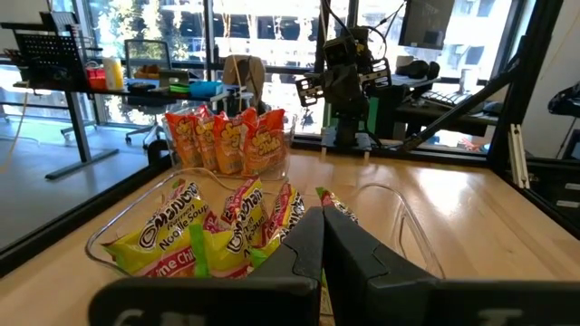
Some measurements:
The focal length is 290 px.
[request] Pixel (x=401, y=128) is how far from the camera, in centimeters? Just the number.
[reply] 117.1
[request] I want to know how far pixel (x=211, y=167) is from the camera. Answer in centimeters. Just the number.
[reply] 58.9
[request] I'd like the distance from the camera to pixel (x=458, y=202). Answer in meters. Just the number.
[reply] 0.536
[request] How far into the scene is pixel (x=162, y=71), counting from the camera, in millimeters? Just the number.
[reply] 2264
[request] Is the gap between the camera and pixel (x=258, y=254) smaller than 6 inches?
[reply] no
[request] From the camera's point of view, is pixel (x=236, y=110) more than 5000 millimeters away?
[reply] no
